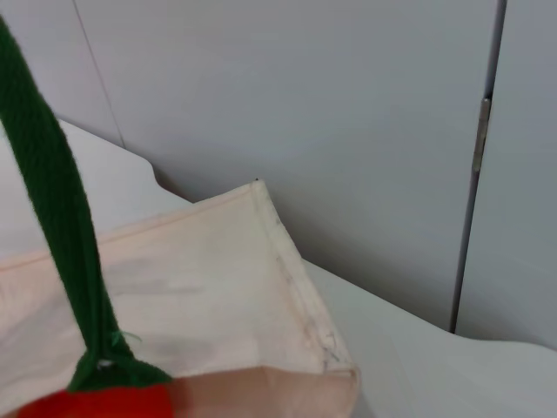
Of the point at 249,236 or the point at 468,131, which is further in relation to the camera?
the point at 249,236

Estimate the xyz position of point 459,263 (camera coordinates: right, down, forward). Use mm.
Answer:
(114, 35, 344)

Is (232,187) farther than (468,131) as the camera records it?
Yes

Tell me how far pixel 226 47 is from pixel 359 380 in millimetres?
246

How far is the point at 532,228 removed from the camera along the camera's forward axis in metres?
0.30

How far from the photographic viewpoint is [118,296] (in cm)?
38.8

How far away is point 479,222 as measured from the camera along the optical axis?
1.038 feet

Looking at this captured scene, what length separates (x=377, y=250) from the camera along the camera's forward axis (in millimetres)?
392

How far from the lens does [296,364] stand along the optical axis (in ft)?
1.07

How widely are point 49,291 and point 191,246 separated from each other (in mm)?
110

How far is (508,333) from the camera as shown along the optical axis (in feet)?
1.14

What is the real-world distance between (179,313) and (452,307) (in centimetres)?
19.0

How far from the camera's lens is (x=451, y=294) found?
364 mm

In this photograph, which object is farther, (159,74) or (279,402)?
(159,74)

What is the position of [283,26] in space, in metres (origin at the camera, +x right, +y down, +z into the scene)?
(-0.001, -0.117, 0.337)

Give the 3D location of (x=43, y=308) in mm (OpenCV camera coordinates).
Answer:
(-176, 72, 389)

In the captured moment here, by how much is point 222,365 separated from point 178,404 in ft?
0.11

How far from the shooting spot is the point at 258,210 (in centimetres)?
43.5

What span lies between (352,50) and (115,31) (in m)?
0.25

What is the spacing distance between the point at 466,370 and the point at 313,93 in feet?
0.66

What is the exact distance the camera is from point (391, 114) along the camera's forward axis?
31.8 centimetres
